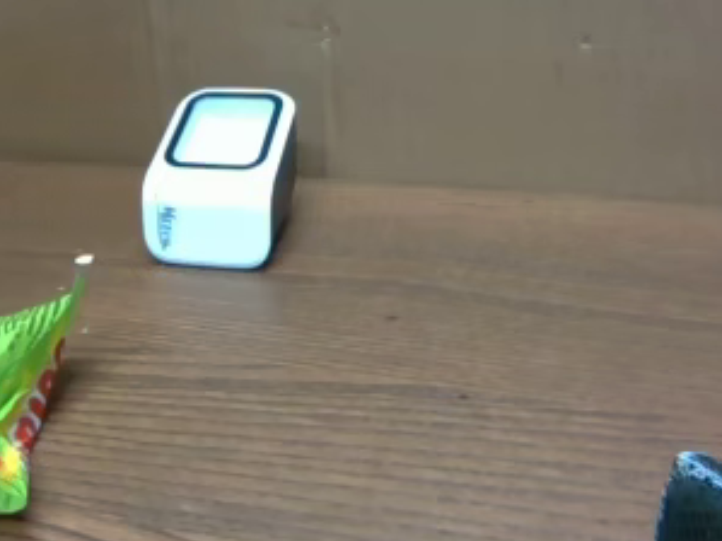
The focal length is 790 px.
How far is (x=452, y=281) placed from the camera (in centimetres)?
51.2

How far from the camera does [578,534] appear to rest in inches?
13.27

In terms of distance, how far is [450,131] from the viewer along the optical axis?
625 millimetres

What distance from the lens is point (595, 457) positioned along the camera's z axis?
37.4cm

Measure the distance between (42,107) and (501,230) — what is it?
43.0 cm

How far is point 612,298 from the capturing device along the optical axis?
495mm

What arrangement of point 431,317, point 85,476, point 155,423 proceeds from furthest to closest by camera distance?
point 431,317, point 155,423, point 85,476

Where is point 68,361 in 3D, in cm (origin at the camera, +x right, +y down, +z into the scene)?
(-16.6, 5.1, 43.3)

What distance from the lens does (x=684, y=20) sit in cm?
55.1

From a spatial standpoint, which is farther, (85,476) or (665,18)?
(665,18)

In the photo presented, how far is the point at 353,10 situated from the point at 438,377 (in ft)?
1.016

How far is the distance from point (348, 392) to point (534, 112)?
0.299 meters

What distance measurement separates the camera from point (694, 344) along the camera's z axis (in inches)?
17.81

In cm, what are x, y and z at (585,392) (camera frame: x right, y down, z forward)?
(11.2, 6.0, 41.6)

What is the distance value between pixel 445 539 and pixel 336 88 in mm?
393

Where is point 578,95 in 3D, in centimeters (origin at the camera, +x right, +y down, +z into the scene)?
(15.9, -13.1, 59.1)

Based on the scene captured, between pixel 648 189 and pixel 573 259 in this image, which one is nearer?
pixel 573 259

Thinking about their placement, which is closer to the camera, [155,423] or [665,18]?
[155,423]

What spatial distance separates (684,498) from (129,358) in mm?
380

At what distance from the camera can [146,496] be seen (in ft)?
1.143

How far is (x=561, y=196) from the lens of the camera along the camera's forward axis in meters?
0.624

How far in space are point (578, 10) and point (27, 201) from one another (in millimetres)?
454

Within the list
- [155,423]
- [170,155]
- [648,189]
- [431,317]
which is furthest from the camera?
[648,189]
